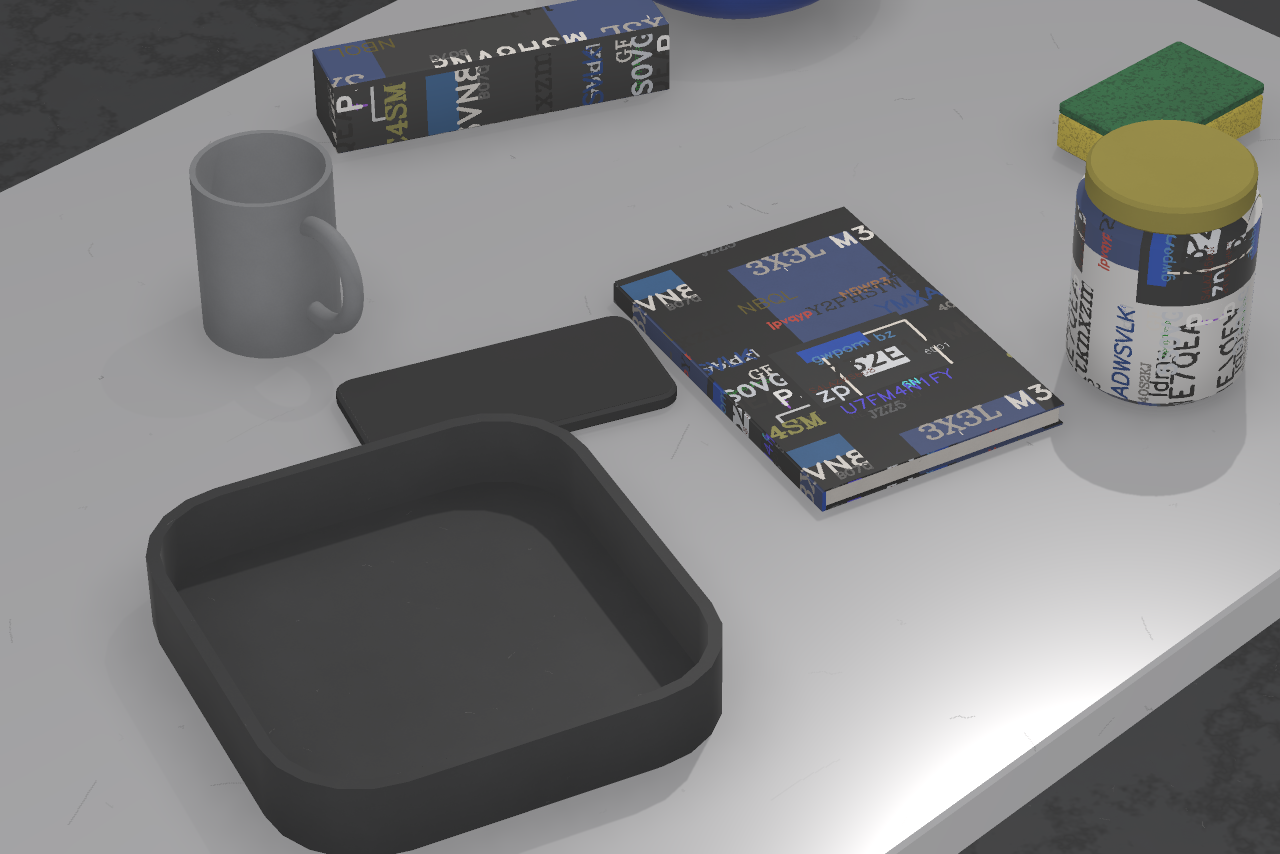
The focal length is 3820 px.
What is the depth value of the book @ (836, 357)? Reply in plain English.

Maybe 182 centimeters.

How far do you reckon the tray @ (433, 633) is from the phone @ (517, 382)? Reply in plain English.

Approximately 18 centimeters.

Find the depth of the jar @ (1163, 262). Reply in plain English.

About 175 centimeters.

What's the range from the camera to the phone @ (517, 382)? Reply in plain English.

About 181 centimeters from the camera.

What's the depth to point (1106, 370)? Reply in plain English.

The depth is 180 centimeters.

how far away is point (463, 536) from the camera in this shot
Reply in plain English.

Its depth is about 173 centimeters.

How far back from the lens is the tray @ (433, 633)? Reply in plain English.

167 centimeters from the camera.

